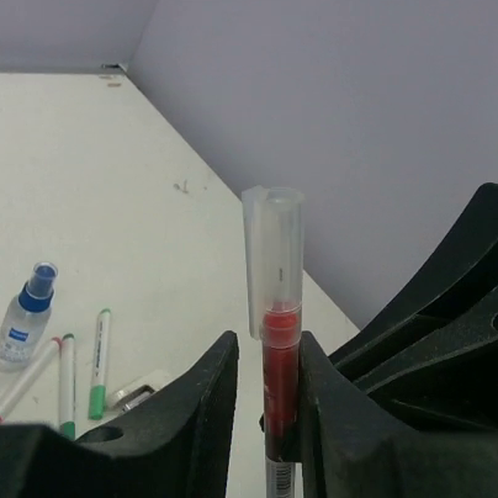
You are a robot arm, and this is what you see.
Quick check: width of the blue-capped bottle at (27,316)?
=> 0.030 meters
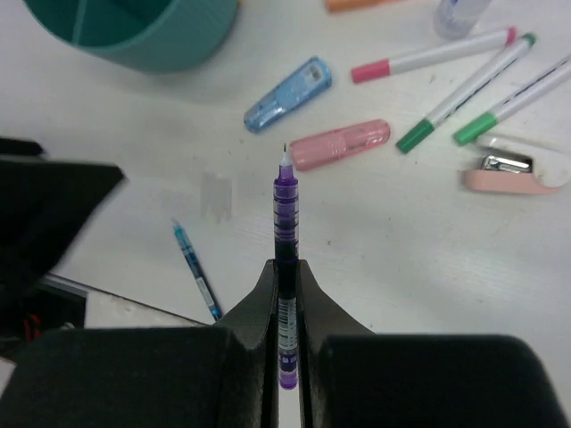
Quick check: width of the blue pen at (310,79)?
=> 0.026 meters
